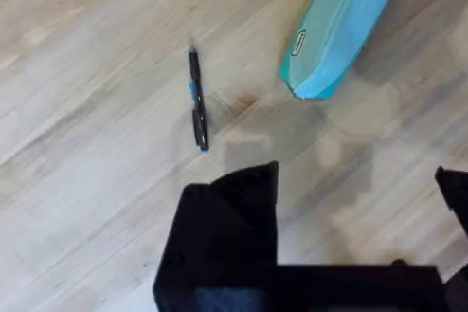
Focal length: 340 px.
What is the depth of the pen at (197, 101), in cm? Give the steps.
Actual size ≈ 13.3 cm
Endpoints: (192, 46), (202, 149)
Size in the image = √((202 − 192)² + (149 − 46)²) = 103 px
Distance = focal length × actual size ÷ size in the image = 340 × 13.3 ÷ 103 = 43.9 cm
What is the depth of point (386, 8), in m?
0.459
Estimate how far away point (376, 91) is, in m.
0.463
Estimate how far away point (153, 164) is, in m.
0.444
